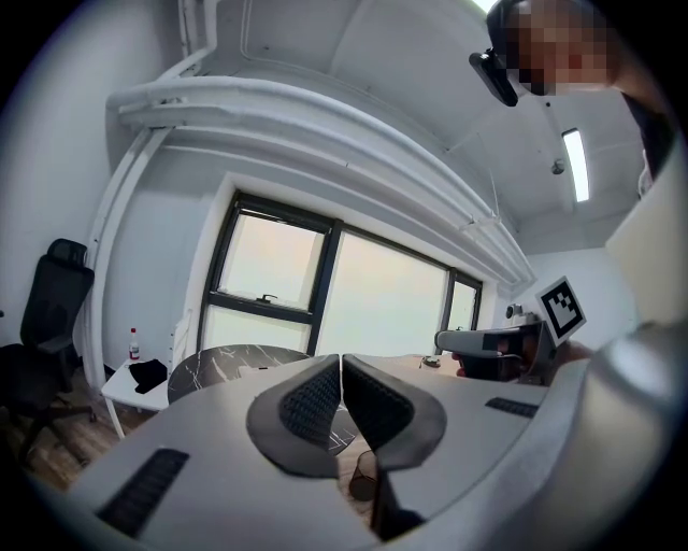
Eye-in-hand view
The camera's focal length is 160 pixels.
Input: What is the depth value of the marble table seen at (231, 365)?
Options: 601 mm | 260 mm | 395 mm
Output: 601 mm
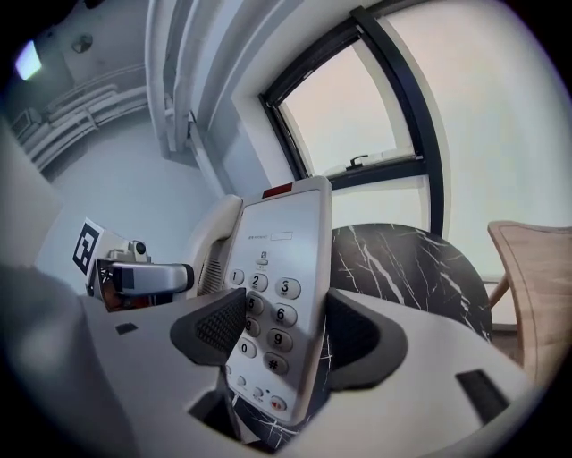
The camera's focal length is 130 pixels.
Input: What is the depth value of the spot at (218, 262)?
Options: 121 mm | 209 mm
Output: 121 mm
